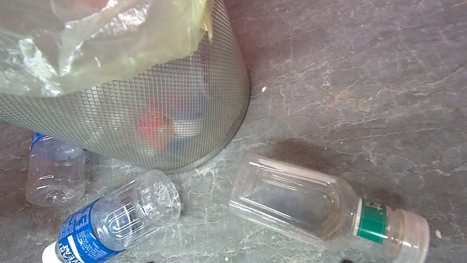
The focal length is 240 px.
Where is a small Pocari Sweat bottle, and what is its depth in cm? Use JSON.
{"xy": [140, 209], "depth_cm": 24.5}
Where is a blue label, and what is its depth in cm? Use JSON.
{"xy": [83, 252], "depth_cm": 25.3}
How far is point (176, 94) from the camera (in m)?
0.208
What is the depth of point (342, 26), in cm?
32.4
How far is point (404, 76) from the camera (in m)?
0.275
